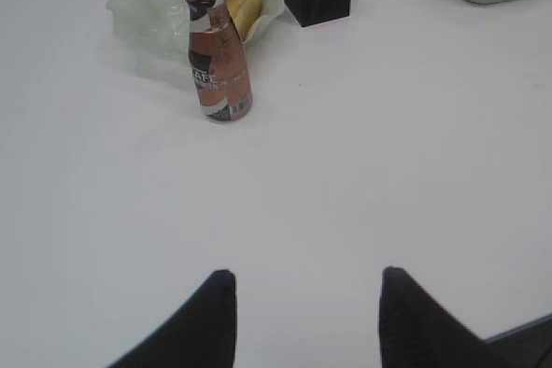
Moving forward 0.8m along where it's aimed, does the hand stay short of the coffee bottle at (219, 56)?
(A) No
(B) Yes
(A)
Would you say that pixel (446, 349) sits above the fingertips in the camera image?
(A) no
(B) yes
(A)
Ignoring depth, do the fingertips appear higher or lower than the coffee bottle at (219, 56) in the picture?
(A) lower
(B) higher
(A)
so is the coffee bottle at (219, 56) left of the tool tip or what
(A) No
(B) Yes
(B)
